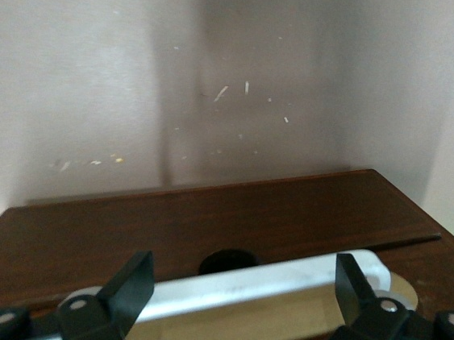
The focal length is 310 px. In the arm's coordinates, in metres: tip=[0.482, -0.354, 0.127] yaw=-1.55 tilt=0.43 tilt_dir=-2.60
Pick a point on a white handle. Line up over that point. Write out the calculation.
White handle: pixel (258, 284)
Where the gripper would land: (240, 268)
Gap right in the image ~ 0.006 m
Gap up in the image ~ 0.004 m
Image right, in the arm's axes = (cos(yaw), sin(yaw)) = (cos(-1.55), sin(-1.55)) = (0.021, -1.000)
Image up, in the arm's axes = (-sin(yaw), cos(yaw)) = (1.000, 0.021)
Move = gap right * image right + gap up * image up = 0.006 * (0.021, -1.000) + 0.004 * (1.000, 0.021) = (0.004, -0.006) m
Target = tip + move = (0.482, -0.354) + (0.004, -0.006) = (0.486, -0.360) m
Distance to move = sqrt(0.004**2 + (-0.006)**2) = 0.007 m
Lined up before moving (within 0.02 m)? 0.007 < 0.02, so yes
